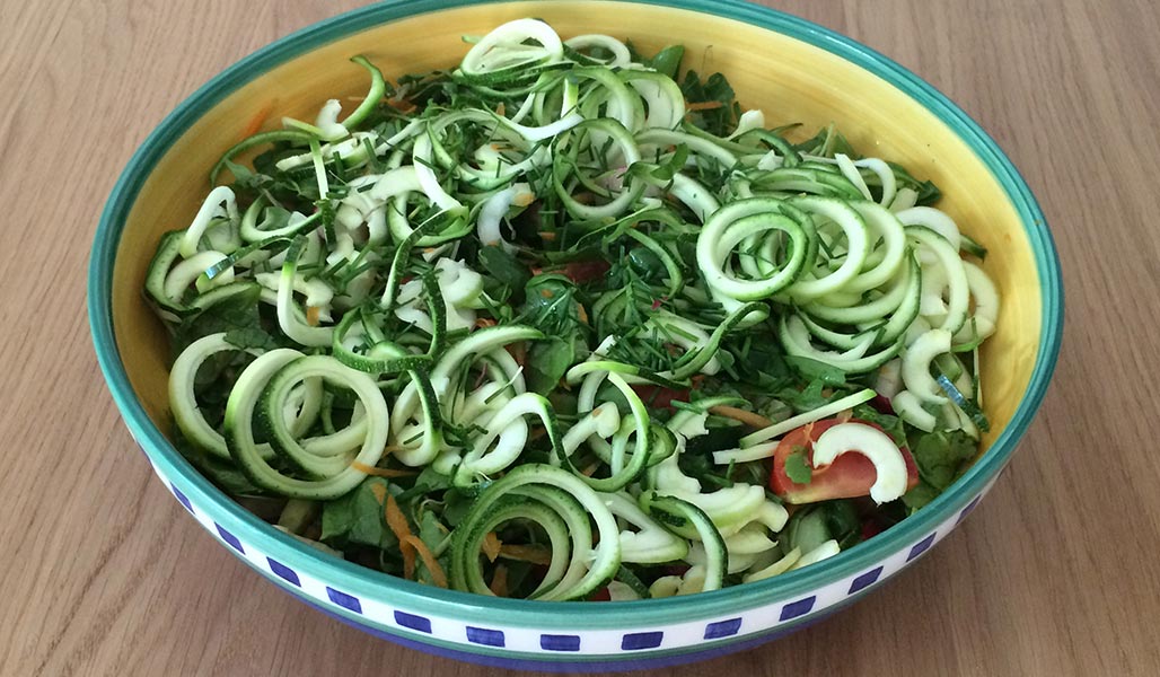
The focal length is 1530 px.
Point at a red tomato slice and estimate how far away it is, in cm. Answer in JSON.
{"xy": [833, 474], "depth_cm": 49.0}
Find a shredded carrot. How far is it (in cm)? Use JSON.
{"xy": [402, 536], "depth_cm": 47.5}
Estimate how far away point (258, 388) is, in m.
0.484
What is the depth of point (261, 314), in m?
0.533
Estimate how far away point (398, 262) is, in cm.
52.5
